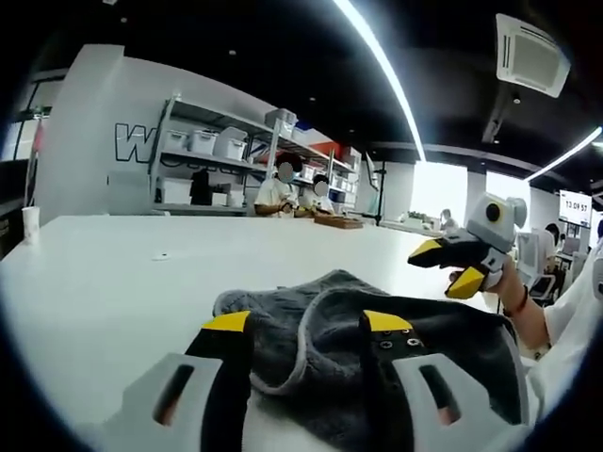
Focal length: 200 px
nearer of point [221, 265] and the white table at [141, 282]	white table at [141, 282]
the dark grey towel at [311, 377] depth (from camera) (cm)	9.6
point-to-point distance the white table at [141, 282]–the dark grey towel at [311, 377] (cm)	27.5
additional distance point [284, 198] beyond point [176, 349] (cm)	158.3
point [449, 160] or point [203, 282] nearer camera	point [203, 282]
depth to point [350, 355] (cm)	13.6
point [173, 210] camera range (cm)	212.3
